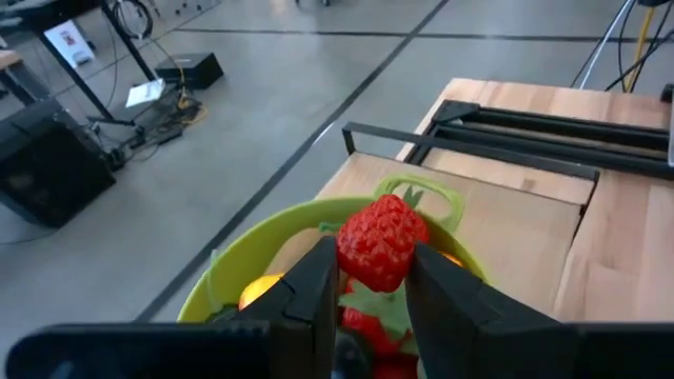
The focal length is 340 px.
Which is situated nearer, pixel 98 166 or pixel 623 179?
pixel 623 179

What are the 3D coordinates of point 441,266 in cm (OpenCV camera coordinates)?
(2.5, 1.8, 8.3)

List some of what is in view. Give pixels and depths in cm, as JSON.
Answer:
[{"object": "red strawberry", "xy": [377, 241], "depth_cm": 9.4}, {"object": "green bowl", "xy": [237, 268], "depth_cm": 19.0}]

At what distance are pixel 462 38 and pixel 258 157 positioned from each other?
185.9 centimetres

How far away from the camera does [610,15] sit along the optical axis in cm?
243.3

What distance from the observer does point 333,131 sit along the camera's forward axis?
2199 millimetres

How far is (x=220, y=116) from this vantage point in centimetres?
267.1

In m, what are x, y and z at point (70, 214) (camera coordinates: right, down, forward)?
(-1.708, 0.136, 2.135)

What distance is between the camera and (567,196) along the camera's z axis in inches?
16.78

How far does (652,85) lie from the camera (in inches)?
70.97

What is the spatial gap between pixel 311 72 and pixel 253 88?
20.19 inches

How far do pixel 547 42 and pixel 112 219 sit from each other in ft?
10.200

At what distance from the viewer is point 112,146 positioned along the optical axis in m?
2.596

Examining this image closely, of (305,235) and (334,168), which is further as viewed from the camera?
(334,168)

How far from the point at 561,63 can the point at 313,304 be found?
8.753ft

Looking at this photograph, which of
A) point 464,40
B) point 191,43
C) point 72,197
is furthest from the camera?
point 191,43

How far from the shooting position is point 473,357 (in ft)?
0.199

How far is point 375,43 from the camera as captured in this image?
296.8 centimetres
